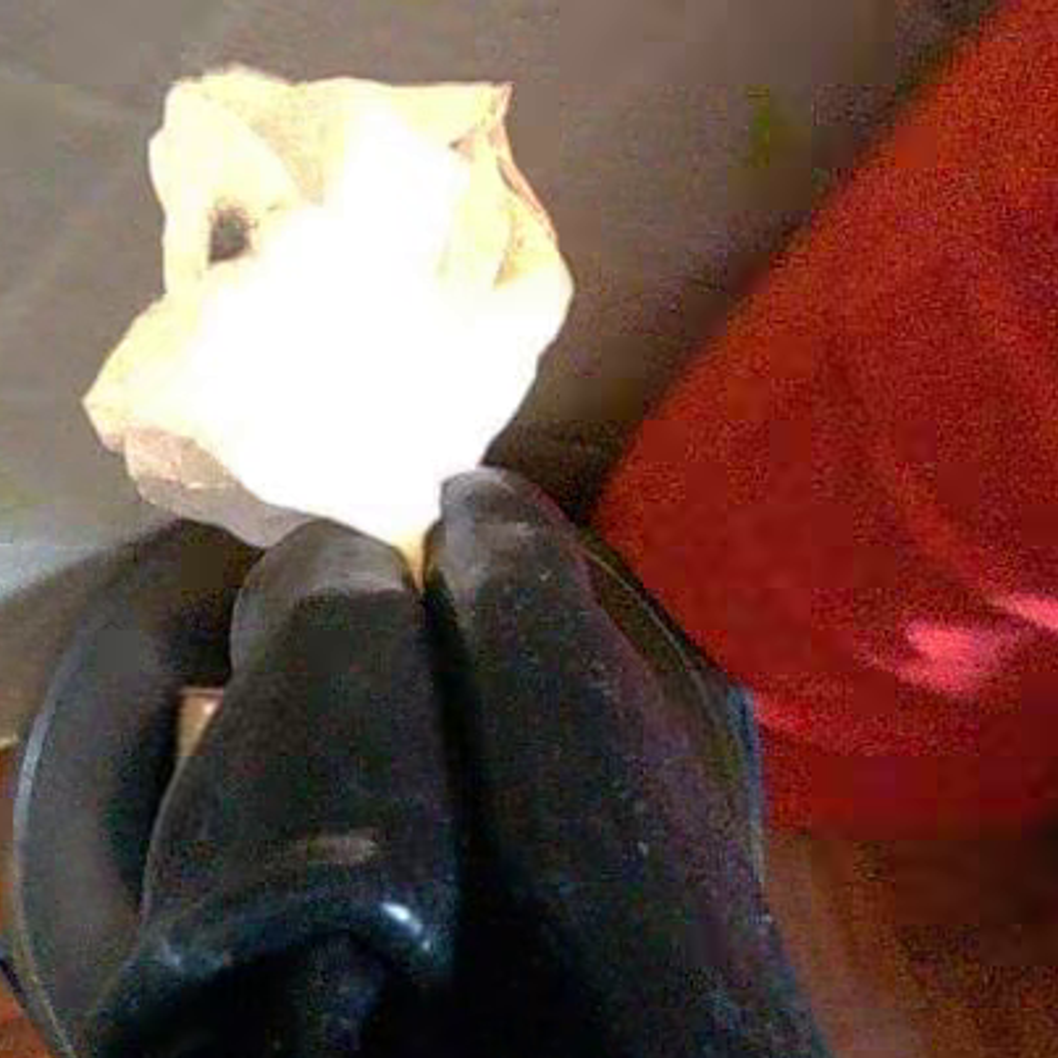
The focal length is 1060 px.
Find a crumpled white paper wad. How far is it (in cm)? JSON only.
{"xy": [332, 305], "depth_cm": 9.2}
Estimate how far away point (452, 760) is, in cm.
6.1
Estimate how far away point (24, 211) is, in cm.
21.6
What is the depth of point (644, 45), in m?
0.230
